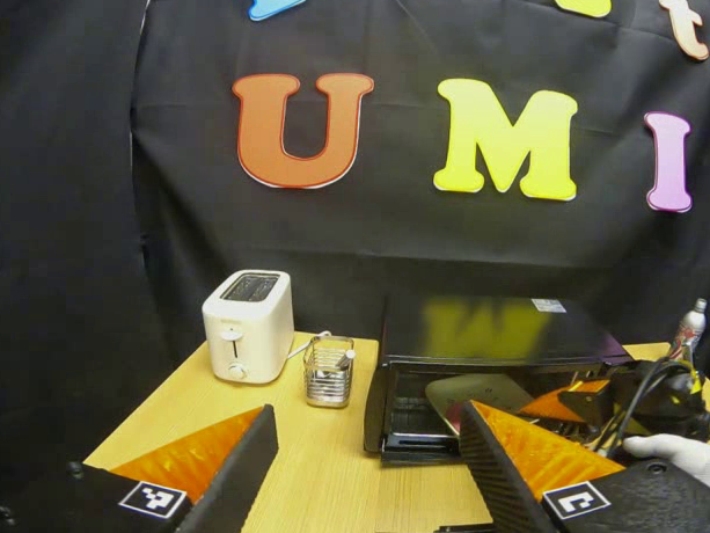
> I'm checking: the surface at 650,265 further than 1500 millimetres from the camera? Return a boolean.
false
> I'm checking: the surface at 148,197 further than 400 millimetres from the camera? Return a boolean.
true
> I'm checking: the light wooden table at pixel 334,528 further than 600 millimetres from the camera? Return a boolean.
false
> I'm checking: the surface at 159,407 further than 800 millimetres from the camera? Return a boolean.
false
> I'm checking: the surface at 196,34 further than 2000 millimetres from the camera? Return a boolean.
false
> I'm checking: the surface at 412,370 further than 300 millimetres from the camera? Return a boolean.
true
